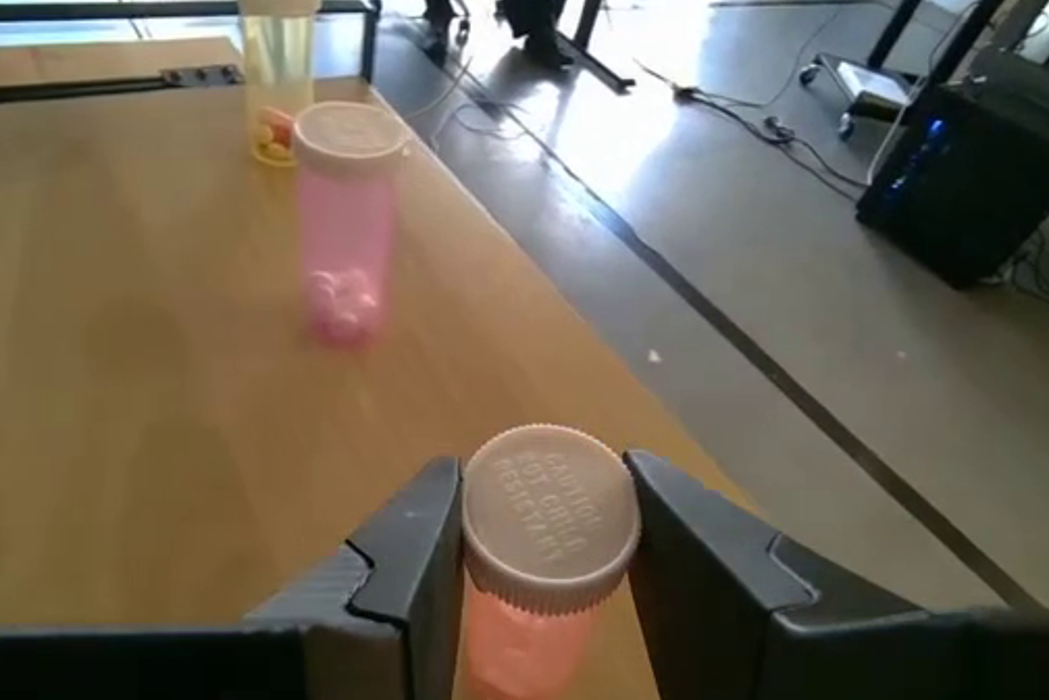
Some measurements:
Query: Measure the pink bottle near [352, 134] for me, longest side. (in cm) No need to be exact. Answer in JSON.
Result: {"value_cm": 7}
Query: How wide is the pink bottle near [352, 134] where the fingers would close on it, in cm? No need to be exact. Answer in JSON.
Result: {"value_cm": 2}
